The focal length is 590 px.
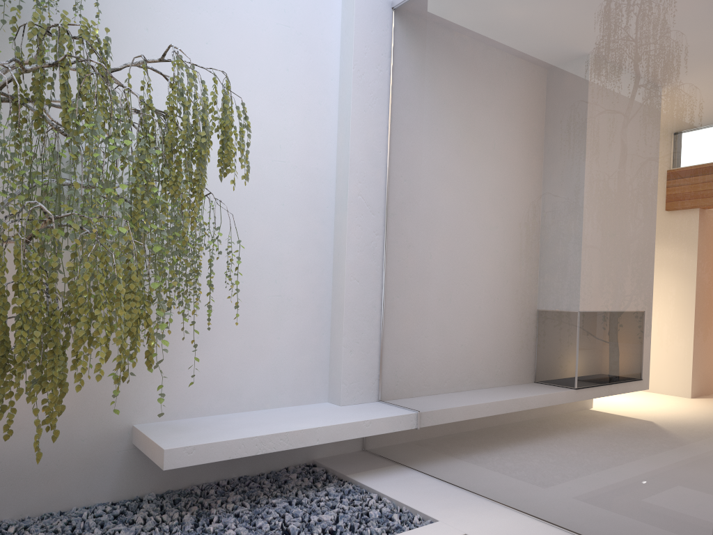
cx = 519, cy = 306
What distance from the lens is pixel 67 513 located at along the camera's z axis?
307 cm

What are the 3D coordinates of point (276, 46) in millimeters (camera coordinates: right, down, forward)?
(-1607, -1679, 3771)

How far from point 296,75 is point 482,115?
4.64 ft

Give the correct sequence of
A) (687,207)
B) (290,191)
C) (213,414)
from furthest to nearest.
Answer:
(290,191) → (213,414) → (687,207)

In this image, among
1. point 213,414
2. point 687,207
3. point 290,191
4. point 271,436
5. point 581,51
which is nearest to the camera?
point 687,207

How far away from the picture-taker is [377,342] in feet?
13.6

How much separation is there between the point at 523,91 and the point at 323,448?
2.71 meters

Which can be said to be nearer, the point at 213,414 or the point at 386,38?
the point at 213,414

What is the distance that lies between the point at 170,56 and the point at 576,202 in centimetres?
253

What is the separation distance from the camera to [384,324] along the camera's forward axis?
163 inches

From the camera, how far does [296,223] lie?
391 centimetres

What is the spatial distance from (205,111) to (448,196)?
4.93ft

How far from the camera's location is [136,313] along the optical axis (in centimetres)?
199

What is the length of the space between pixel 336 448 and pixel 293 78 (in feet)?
8.34

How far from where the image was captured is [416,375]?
12.6 feet

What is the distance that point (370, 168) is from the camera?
406 cm

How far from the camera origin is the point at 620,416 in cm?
267

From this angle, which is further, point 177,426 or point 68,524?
point 177,426

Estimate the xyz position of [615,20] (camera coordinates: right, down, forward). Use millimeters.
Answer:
(412, -1336, 2731)

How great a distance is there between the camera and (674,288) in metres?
2.48

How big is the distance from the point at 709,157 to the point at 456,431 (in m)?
2.11

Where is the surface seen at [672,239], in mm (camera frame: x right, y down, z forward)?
(637, -289, 2494)

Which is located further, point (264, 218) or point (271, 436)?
point (264, 218)
